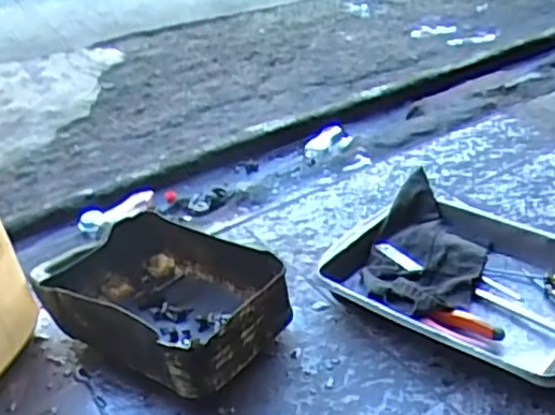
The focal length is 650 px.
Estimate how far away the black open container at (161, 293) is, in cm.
81.5
